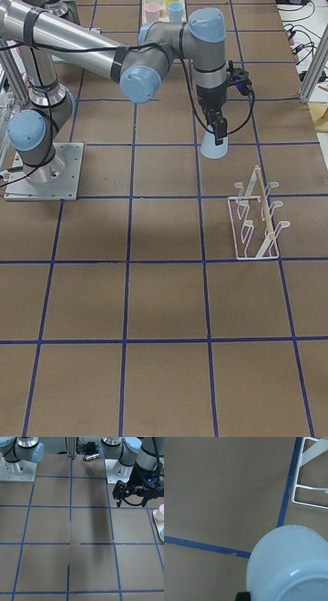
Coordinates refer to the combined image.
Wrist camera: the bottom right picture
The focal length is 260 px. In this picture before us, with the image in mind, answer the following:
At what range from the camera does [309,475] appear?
41.2 cm

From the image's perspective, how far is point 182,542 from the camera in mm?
417

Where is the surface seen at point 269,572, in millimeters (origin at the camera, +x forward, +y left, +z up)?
(142, -13, -29)

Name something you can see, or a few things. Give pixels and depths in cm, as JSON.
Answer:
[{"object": "cup", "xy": [306, 599], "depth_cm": 13.0}]

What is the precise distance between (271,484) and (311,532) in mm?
237

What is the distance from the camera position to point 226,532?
0.42m

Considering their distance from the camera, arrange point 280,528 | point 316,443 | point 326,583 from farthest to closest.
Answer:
point 316,443, point 280,528, point 326,583

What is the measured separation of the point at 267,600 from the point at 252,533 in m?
0.29

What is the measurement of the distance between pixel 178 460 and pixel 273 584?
324 millimetres

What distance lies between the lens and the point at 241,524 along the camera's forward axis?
41.7cm

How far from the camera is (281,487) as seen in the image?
41.3 centimetres

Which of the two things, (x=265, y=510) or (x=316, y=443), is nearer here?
(x=316, y=443)

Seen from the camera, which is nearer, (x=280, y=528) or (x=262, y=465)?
(x=280, y=528)

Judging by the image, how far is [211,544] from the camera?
1.374 feet

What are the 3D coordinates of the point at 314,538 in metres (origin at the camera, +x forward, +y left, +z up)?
(0.171, -0.046, -0.013)

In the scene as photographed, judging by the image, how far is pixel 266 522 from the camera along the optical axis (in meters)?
0.42

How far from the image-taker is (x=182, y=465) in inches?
16.15

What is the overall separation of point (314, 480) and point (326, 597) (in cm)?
30.9
